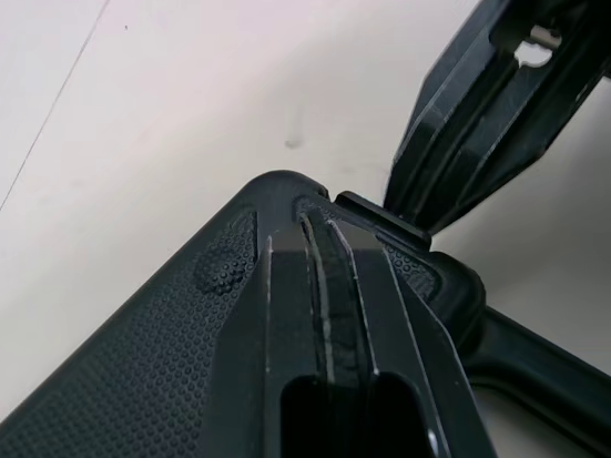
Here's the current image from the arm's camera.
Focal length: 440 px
the point at <461, 206> distance to camera:
107 millimetres.
distance from camera to the point at <455, 111>:
105 millimetres.
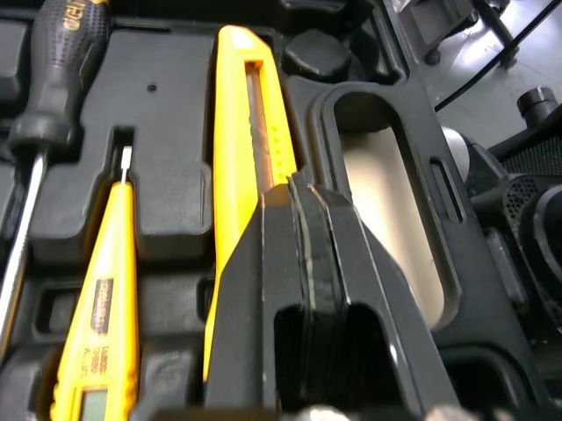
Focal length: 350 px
the point at <163, 189> distance to camera:
118 millimetres.
distance from camera to the point at <372, 28>:
183 millimetres.
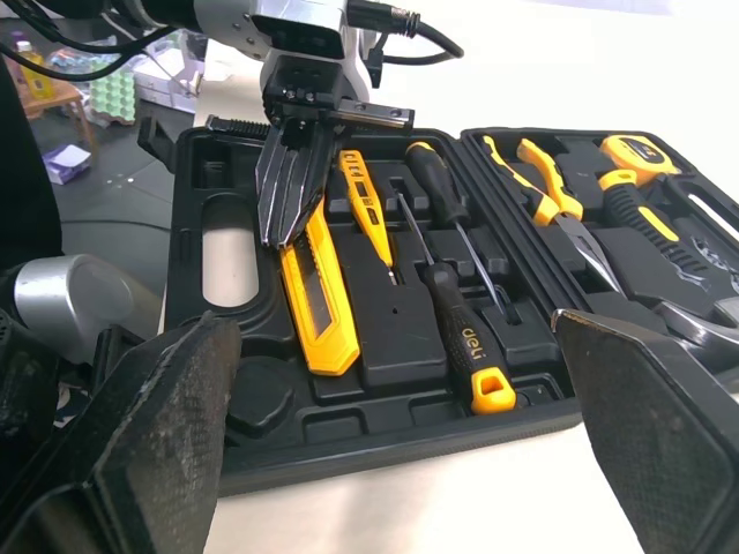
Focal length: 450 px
the point at <681, 285> distance to camera:
248 millimetres.
distance from camera to the point at <178, 349>:
74 millimetres.
